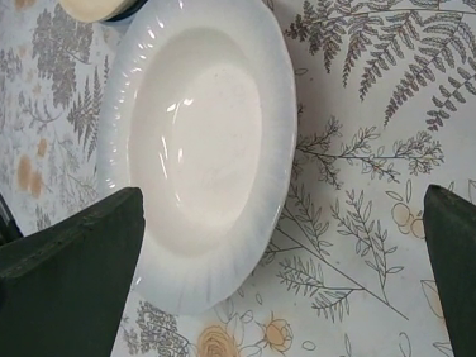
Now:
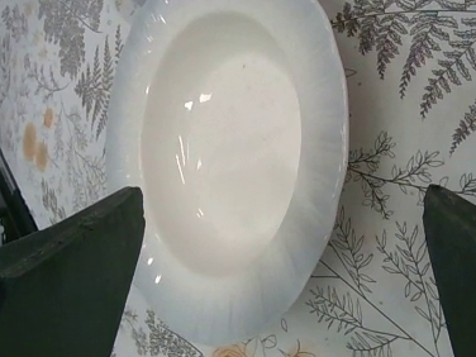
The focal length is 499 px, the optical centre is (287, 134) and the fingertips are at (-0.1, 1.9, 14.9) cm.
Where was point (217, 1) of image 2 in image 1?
[191, 20]
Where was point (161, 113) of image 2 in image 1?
[146, 121]
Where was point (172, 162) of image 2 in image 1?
[156, 164]
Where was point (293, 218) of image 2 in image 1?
[256, 190]
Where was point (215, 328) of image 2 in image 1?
[196, 300]
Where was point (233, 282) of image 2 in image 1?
[210, 257]
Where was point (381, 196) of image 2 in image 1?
[333, 171]
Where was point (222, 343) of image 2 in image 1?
[204, 317]
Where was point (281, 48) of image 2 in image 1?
[246, 56]
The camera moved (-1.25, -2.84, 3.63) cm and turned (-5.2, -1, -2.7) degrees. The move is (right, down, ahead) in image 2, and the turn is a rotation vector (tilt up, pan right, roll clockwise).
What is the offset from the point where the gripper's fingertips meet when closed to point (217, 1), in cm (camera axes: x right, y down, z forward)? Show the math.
Match in image 1: (191, 20)
Lens distortion: small
With the camera's turn undone = (191, 20) rotated by (5.2, 1, 2.7) degrees = (204, -33)
Shift in y = -33 - 1 = -34 px
Pixels from centre = -33 - 134 = -167 px
Depth = (focal length * move down - pixels from centre * move ahead) / shift = (499 * (-2.84) - (-167) * 3.63) / (-34) = (-1417.16 - (-606.21)) / (-34) = -810.95 / (-34) = 23.9 cm
Right of the camera = (x - centre x) * depth / focal length = (217 - 287) * 23.9 / 499 = -3.4 cm
Down from the camera = (y - centre y) * depth / focal length = (1 - 134) * 23.9 / 499 = -6.4 cm
Offset = (right, down, depth) - fingertips = (-3.4, -6.4, 23.9) - (-0.1, 1.9, 14.9) = (-3.3, -8.3, 9.0) cm
Between the fingers? no
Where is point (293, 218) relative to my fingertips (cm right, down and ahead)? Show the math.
Match in image 1: (256, 190)
Lens distortion: small
With the camera's turn undone = (256, 190) rotated by (5.2, 1, 2.7) degrees = (263, 143)
Shift in y = 143 - 218 = -75 px
Pixels from centre = 143 - 134 = 9 px
Depth = (focal length * move down - pixels from centre * move ahead) / shift = (499 * (-2.84) - 9 * 3.63) / (-75) = (-1417.16 - 32.67) / (-75) = -1449.83 / (-75) = 19.3 cm
Right of the camera = (x - centre x) * depth / focal length = (293 - 287) * 19.3 / 499 = 0.2 cm
Down from the camera = (y - centre y) * depth / focal length = (218 - 134) * 19.3 / 499 = 3.2 cm
Offset = (right, down, depth) - fingertips = (0.2, 3.2, 19.3) - (-0.1, 1.9, 14.9) = (0.3, 1.3, 4.4) cm
Between the fingers? no
